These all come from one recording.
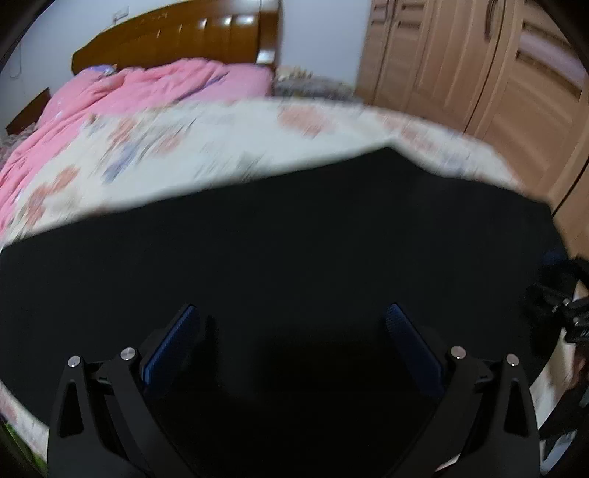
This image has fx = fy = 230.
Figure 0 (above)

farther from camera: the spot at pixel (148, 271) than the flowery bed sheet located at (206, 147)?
nope
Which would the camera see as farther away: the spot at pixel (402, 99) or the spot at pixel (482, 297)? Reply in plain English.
The spot at pixel (402, 99) lies farther out.
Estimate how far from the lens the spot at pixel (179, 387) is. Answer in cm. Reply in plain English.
It's 9.9cm away.
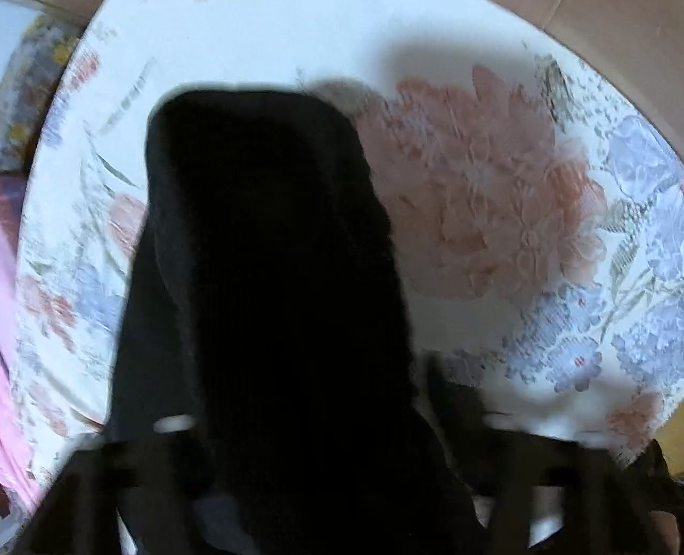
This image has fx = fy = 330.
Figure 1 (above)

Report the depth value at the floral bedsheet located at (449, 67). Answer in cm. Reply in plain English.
About 12.3cm.
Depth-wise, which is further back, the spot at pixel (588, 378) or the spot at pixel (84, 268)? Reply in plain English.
the spot at pixel (84, 268)
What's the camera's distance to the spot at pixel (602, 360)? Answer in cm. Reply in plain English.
Its depth is about 12.6cm.
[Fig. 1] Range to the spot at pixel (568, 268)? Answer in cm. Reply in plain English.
It's roughly 12.7cm from the lens.
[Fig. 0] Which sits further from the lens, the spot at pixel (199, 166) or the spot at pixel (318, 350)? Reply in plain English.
The spot at pixel (199, 166) is the farther one.
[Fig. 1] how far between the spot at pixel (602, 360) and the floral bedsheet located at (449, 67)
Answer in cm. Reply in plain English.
Around 16.3cm, point to point.
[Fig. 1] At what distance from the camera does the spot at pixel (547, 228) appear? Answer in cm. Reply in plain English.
Its depth is about 12.8cm.
